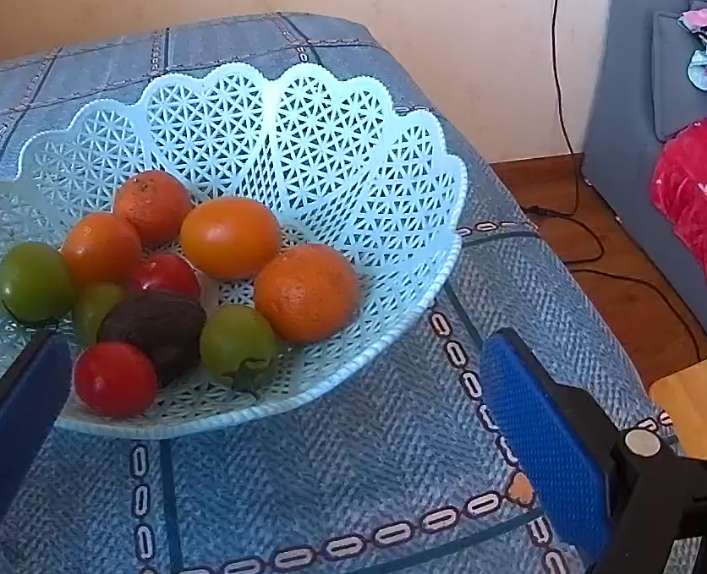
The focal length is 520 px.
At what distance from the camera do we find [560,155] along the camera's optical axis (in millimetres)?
1503

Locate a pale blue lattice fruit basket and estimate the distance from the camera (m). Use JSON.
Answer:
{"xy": [345, 137], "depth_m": 0.252}

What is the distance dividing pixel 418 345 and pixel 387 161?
84mm

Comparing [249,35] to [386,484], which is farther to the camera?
[249,35]

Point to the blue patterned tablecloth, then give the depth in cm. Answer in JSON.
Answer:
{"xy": [294, 492], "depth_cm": 16.3}

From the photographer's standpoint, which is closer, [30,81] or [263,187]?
[263,187]

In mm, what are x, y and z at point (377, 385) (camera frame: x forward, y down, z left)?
(197, 38, -10)

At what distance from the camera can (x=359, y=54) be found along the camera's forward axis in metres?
0.405

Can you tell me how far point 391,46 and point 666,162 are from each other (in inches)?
30.04

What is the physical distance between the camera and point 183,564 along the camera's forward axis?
0.471ft

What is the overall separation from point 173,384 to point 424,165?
13.4 cm

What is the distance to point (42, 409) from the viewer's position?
8.8 cm

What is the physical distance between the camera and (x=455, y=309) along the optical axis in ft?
0.741

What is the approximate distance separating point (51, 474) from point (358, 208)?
17.5cm

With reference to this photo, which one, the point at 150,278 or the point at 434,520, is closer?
the point at 434,520

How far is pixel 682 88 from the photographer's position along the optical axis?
105.8 cm

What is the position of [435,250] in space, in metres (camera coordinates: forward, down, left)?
(0.180, -0.012, -0.028)

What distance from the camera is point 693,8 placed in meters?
1.021

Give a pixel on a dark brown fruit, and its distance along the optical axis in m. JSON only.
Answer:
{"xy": [155, 325], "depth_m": 0.173}

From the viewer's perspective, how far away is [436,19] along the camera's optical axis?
1115 mm
